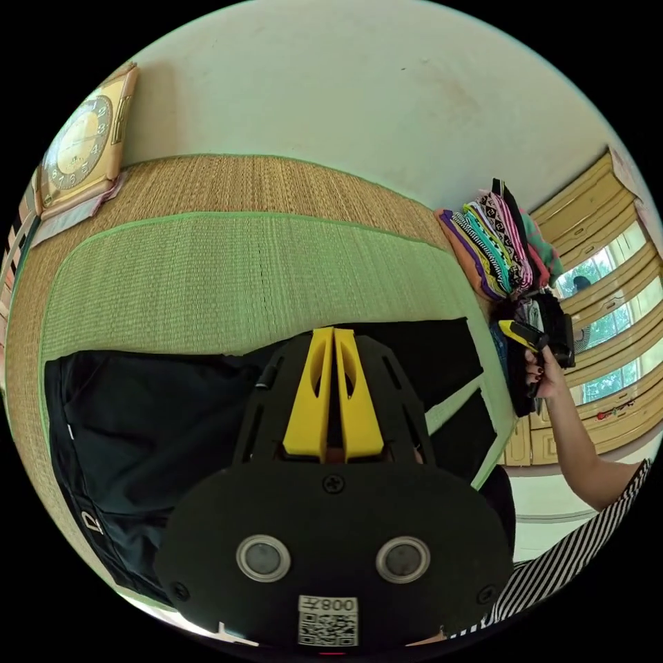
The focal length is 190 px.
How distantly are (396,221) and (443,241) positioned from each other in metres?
0.280

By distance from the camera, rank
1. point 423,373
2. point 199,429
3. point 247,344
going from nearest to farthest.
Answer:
point 199,429
point 247,344
point 423,373

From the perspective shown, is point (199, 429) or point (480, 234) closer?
point (199, 429)

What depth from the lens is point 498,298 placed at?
2.026ft

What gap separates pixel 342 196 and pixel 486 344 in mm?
637

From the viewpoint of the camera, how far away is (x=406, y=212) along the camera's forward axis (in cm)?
58.2

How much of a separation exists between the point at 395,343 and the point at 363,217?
34.0cm

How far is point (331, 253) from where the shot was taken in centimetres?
34.9

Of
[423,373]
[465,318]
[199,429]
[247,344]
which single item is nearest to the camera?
[199,429]

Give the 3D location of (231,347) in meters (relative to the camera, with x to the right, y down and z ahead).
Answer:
(-0.134, 0.012, 0.224)

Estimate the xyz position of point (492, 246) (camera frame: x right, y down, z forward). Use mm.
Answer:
(600, -350, 549)

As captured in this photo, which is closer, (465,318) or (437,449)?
(437,449)

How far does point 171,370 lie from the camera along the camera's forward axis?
175mm

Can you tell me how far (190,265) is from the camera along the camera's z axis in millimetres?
226

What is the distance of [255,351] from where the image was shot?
0.760 feet

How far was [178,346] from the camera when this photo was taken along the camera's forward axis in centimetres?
19.4

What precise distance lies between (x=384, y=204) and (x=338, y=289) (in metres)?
0.429

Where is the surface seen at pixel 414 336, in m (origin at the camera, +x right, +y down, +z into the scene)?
(0.154, -0.001, 0.364)

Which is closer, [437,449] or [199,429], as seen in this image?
[199,429]

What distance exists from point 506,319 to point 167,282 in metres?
0.951

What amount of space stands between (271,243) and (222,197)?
6.60 inches

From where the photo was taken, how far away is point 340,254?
1.177 feet

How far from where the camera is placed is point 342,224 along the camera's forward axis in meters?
0.396
